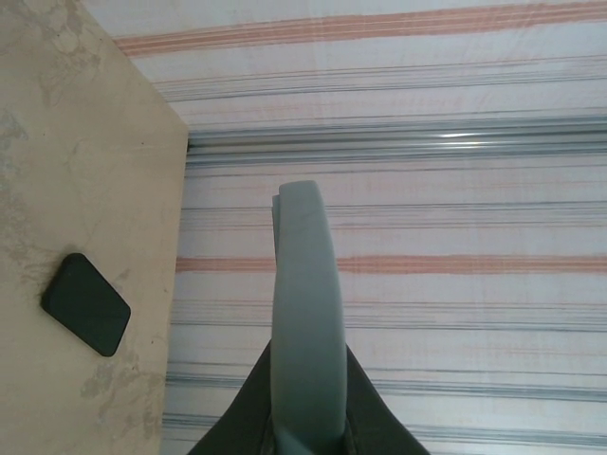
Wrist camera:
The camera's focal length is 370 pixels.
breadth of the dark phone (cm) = 7
